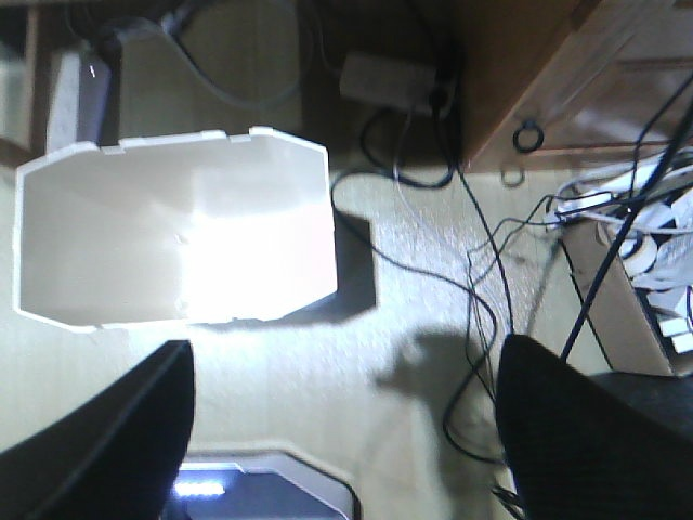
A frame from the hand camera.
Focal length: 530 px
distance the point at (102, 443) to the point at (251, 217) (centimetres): 76.6
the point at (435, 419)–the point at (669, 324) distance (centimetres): 40.8
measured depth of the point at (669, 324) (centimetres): 83.1
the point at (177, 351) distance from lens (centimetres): 10.6
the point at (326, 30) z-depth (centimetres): 107.1
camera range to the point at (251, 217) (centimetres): 83.0
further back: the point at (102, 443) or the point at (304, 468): point at (304, 468)
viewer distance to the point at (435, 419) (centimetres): 95.9
